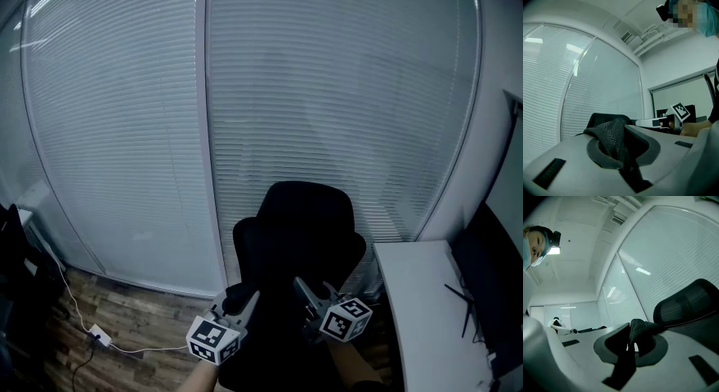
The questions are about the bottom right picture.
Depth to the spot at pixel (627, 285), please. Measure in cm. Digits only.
83.1
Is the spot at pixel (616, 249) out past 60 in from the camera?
No
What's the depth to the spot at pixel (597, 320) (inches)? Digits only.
96.5
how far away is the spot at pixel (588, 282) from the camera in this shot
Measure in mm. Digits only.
3313
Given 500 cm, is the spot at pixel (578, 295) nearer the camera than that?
Yes
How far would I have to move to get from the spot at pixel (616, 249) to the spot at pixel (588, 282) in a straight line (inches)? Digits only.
113.5
